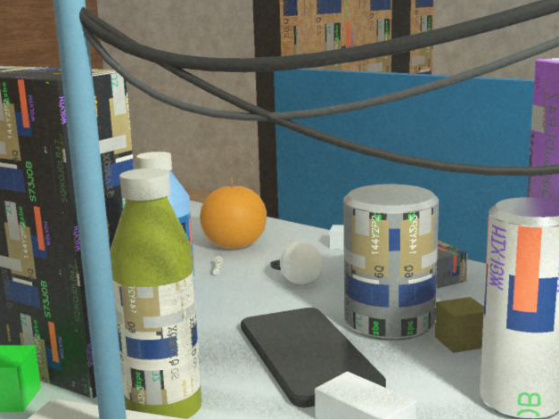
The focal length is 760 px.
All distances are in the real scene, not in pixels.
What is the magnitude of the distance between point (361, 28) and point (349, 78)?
79.6cm

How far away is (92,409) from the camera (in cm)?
48.2

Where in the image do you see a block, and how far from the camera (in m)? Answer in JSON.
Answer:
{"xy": [365, 411], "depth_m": 0.456}

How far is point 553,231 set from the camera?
17.46 inches

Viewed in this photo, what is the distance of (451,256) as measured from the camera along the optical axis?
0.698m

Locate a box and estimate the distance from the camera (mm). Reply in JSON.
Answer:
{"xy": [15, 210], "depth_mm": 519}

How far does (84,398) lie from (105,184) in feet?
0.488

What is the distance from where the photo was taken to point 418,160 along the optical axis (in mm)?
351

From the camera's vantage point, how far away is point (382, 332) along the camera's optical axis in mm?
593

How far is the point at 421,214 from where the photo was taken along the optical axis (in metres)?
0.571

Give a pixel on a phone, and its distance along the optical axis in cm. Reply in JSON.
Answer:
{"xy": [305, 352], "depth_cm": 56.5}

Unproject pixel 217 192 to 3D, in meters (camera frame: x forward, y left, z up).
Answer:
(0.812, 0.066, 0.018)

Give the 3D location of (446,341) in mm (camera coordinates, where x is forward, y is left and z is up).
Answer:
(584, -128, -101)

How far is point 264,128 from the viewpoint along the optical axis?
233.3 centimetres

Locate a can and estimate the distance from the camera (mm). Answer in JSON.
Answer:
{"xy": [528, 306], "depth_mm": 457}

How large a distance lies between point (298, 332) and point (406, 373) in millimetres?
95

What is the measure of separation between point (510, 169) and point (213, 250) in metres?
0.518

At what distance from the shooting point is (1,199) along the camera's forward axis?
1.720 ft
